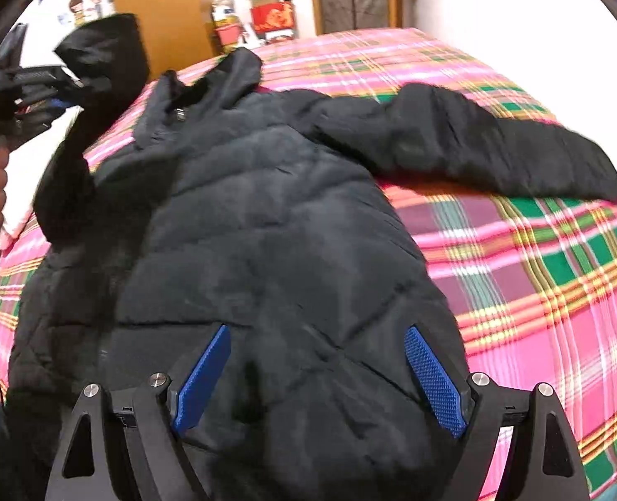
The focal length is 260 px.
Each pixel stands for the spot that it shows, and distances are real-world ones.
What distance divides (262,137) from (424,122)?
17.0 centimetres

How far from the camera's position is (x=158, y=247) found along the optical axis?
194 millimetres

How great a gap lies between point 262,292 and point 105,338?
0.469 ft

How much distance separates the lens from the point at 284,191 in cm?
20.5

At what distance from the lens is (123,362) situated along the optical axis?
0.134m

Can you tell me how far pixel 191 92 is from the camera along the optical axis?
328 millimetres

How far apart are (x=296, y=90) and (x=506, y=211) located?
0.317 meters

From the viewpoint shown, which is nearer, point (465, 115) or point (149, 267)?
point (149, 267)

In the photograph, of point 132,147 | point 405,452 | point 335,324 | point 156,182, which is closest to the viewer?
point 405,452

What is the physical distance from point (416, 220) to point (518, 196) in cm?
13.3

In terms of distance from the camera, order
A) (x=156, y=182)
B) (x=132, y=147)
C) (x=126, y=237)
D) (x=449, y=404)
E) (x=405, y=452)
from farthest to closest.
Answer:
(x=132, y=147) → (x=156, y=182) → (x=126, y=237) → (x=405, y=452) → (x=449, y=404)

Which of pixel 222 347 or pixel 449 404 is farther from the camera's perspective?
pixel 222 347

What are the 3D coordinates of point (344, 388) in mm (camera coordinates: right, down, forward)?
(18, 71, 117)

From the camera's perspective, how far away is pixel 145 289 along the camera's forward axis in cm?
17.0

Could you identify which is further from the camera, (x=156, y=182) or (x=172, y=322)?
(x=156, y=182)

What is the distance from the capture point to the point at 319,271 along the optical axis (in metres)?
0.160

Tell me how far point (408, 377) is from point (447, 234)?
0.435 ft

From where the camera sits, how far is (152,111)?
0.367 m

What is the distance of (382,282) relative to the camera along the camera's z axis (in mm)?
147

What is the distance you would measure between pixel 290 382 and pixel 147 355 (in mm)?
100

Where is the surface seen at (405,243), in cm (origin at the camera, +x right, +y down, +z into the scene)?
(6.6, -0.5, 16.8)

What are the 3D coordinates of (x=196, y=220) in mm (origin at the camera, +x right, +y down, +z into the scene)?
(-95, -26, 201)

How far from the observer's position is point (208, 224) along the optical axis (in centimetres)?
19.6
